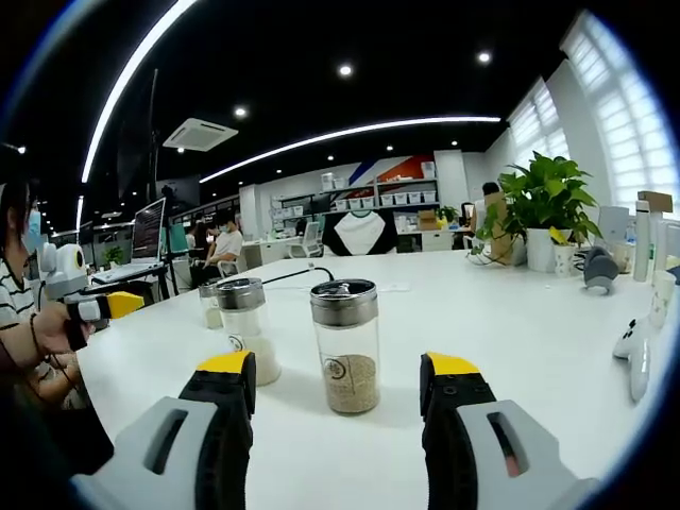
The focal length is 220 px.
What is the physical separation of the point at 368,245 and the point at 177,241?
1.57 meters

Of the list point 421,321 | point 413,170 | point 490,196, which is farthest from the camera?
point 413,170

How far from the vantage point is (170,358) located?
26.0 centimetres

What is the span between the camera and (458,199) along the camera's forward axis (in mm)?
4326

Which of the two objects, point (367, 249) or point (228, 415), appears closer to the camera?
point (228, 415)

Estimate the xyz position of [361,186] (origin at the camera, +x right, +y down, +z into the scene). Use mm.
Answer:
(575, -1604, 5061)

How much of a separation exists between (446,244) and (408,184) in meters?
2.67

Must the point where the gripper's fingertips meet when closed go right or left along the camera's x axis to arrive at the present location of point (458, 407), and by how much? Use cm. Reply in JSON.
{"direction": "right", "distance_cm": 2.7}

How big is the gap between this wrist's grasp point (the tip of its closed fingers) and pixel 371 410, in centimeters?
10.3

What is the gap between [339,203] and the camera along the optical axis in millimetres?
5288

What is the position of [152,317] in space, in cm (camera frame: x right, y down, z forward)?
(-49.8, 16.8, 43.6)

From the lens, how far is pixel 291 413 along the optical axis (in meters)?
0.17

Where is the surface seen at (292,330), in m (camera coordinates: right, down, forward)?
(-0.078, 0.133, 0.373)

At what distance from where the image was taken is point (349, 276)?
0.75m

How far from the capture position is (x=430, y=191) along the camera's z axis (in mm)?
4539

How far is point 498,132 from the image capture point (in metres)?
3.08

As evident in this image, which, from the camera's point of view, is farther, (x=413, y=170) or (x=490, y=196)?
(x=413, y=170)

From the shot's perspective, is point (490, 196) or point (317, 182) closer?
point (490, 196)

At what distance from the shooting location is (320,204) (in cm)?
391.5

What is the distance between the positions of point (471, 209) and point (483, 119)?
168.7 cm

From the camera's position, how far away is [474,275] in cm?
56.1

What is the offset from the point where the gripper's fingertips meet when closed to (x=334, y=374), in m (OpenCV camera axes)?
(-0.014, 0.042, 0.037)

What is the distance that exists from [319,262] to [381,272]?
0.42 meters

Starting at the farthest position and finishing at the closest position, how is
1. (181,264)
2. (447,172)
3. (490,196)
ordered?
(447,172) → (181,264) → (490,196)

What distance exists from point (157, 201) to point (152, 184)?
0.15 meters

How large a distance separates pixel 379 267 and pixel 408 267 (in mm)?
118

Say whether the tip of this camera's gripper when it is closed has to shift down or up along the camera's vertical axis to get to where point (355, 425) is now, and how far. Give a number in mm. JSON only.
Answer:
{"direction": "down", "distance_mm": 95}
